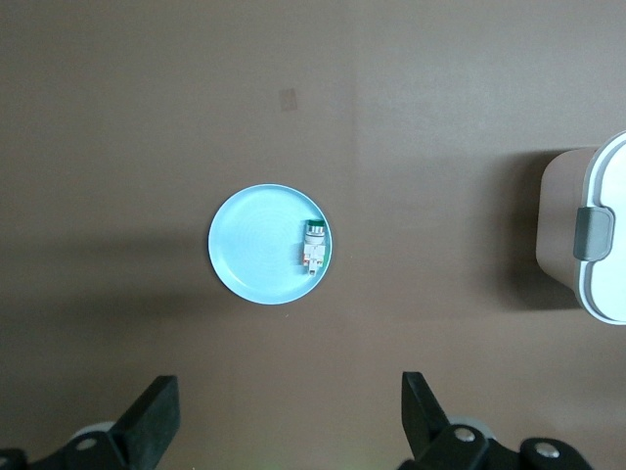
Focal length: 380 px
1. In which direction and by how much should the end effector translate sideways to align with the blue plate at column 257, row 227?
Maybe 7.9 cm to the left.
2. How far off is the blue plate from whoever took this picture?
Estimated at 57.7 cm.
3. gripper cam: up or down to line up with the blue plate?
It has to go up to point at the blue plate.
